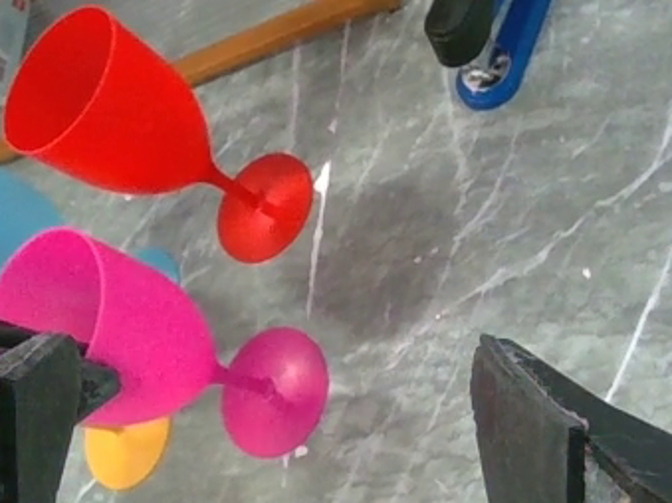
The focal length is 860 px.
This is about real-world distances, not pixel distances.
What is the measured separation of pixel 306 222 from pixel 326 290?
0.161ft

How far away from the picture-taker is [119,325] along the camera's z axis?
0.369 m

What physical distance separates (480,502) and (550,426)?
12.42 inches

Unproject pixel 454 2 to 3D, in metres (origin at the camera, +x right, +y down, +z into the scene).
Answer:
(0.060, -0.125, 0.437)

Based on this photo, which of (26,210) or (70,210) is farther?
(70,210)

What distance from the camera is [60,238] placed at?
0.397m

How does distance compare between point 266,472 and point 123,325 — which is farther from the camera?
point 266,472

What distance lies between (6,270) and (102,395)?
0.288 feet

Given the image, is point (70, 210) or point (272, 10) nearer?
point (272, 10)

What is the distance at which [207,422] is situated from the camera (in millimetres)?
512

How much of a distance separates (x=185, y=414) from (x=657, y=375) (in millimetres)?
277

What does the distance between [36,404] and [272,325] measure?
38.0 centimetres

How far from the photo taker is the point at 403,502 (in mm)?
423

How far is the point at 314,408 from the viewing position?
1.542 ft

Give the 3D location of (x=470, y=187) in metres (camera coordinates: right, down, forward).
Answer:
(0.072, -0.034, 0.465)

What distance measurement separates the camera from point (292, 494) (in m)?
0.460

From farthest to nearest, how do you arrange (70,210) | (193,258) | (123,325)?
1. (70,210)
2. (193,258)
3. (123,325)

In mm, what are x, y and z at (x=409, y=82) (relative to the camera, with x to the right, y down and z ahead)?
(43, -101, 515)

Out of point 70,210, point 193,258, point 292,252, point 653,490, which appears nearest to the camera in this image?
point 653,490

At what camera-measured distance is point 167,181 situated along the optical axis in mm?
459

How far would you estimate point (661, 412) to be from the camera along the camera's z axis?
14.63 inches

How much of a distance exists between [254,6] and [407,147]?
0.192 m

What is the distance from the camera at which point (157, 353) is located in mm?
388
